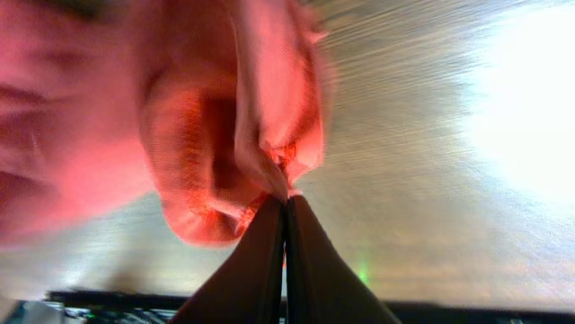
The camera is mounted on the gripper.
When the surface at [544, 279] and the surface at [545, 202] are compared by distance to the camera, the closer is the surface at [545, 202].
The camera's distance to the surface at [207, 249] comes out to 0.318 m.
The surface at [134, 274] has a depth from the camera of 0.429 m.
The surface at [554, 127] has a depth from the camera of 0.144 m.
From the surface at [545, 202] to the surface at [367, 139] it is 0.120 m.
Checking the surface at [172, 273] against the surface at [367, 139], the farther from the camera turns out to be the surface at [172, 273].
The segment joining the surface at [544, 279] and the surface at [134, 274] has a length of 0.482 m.
